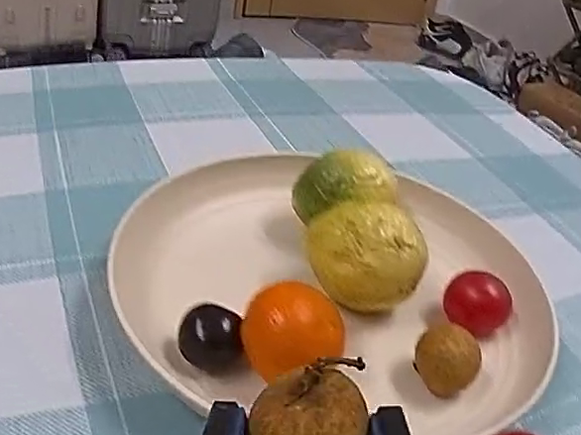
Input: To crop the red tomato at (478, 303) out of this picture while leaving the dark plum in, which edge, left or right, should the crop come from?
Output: Right
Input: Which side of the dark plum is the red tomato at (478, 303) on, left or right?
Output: Right
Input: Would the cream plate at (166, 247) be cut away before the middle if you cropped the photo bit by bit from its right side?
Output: No
